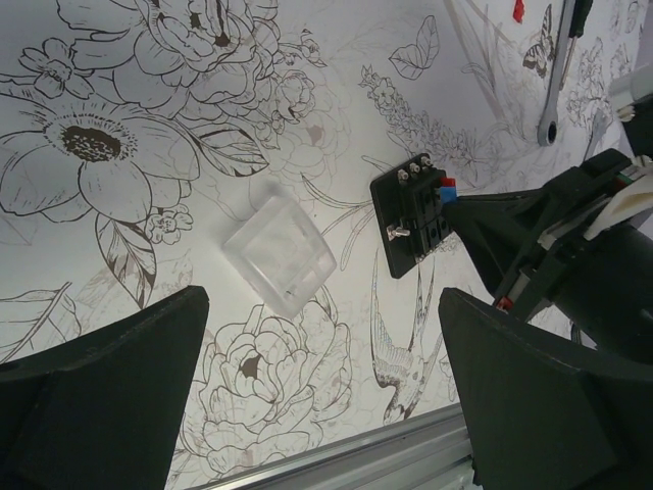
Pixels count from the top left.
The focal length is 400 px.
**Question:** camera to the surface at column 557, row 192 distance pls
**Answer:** 0.190 m

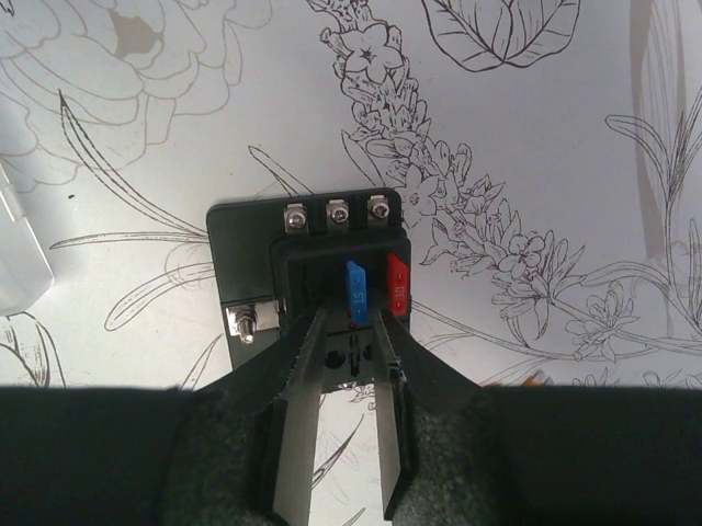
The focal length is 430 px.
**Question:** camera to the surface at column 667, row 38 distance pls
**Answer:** 0.173 m

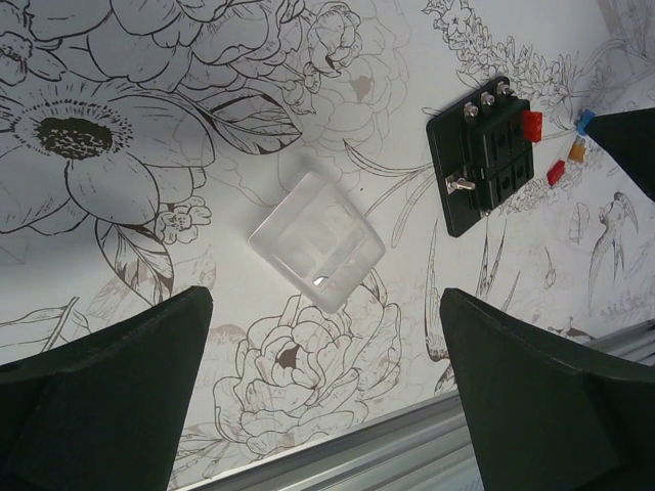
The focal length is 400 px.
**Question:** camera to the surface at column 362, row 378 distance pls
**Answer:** 0.277 m

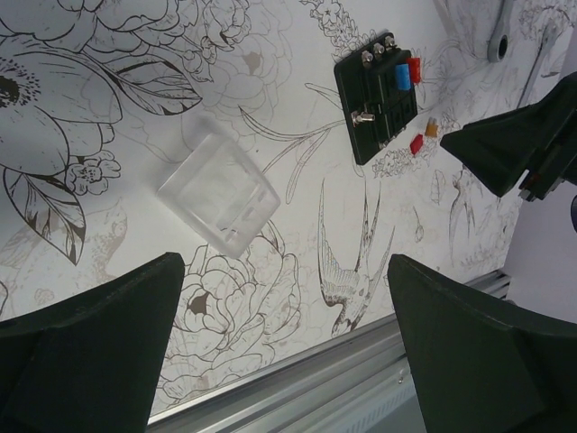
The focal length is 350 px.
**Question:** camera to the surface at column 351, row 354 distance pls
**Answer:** 0.375 m

